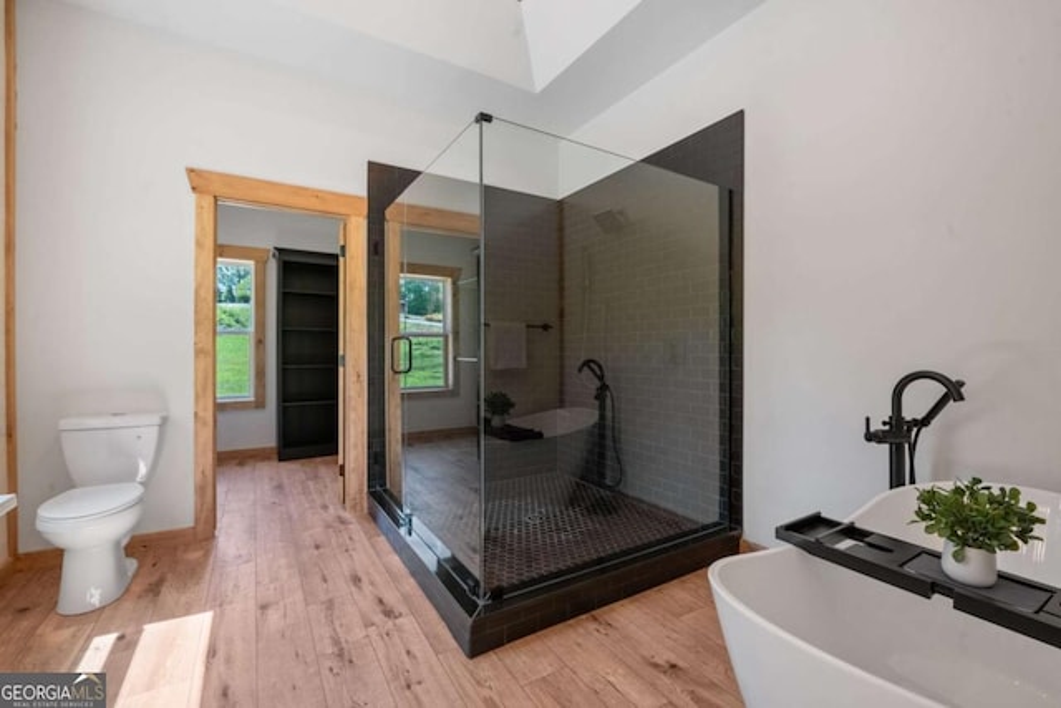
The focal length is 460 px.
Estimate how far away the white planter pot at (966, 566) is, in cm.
96.9
